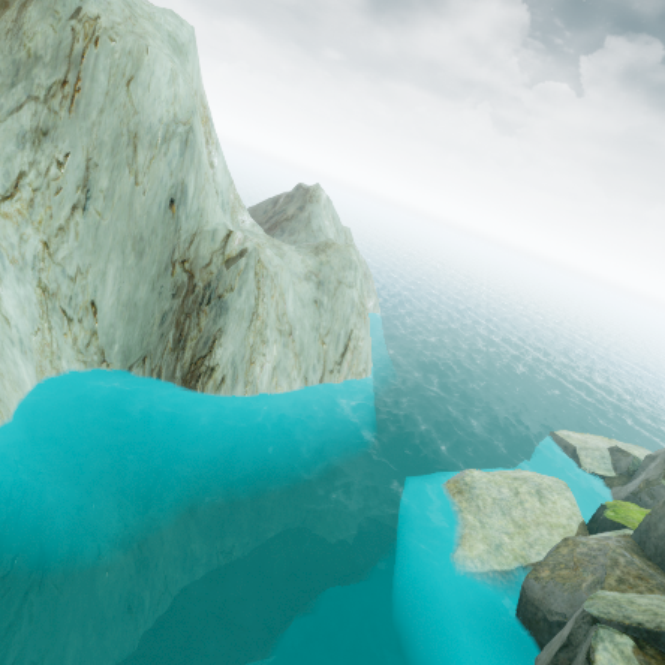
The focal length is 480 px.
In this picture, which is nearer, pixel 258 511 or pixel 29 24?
pixel 29 24

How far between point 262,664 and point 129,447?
372 inches

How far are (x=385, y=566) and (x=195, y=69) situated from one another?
76.0 feet

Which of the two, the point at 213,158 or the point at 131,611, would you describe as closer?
the point at 131,611

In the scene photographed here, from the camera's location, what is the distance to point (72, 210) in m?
18.2

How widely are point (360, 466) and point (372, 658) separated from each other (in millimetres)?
13079

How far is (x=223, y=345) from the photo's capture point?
20498 mm

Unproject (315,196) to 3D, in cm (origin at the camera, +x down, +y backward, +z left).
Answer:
(-985, -3554, 119)

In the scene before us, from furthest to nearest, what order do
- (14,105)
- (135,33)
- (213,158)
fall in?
1. (213,158)
2. (135,33)
3. (14,105)

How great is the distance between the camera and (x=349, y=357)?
26.4 metres

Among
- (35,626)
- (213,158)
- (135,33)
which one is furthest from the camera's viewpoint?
(213,158)

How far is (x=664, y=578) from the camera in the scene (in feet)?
44.6

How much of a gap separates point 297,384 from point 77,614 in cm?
1229

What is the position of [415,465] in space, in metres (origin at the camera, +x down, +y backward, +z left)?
(11.52, -40.78, -7.24)

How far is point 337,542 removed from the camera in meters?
24.6

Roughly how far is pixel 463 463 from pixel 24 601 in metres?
41.8

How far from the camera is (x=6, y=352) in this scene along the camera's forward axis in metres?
15.9

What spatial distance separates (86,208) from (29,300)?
156 inches

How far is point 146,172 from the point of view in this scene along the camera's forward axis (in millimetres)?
19149

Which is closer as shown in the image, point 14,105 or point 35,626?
point 35,626

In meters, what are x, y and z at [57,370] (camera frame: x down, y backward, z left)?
(1.47, -18.29, 10.26)

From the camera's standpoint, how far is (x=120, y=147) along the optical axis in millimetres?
18608

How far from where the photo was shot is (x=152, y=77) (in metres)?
18.8
